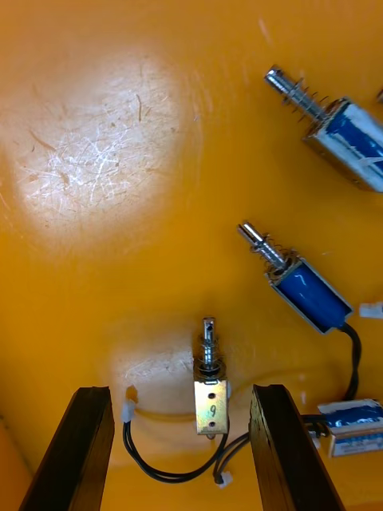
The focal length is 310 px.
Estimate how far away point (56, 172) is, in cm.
11.7
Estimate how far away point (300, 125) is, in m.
0.109
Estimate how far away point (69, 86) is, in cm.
10.8
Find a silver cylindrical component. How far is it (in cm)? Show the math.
Location: (293, 91)
Edges: (270, 69), (324, 119)
Apparent span = √((324 - 270)² + (119 - 69)²) = 74 px
Physical span ≈ 2.3 cm
Depth = focal length × physical span / apparent span = 310 × 2.3 / 74 = 9.6 cm
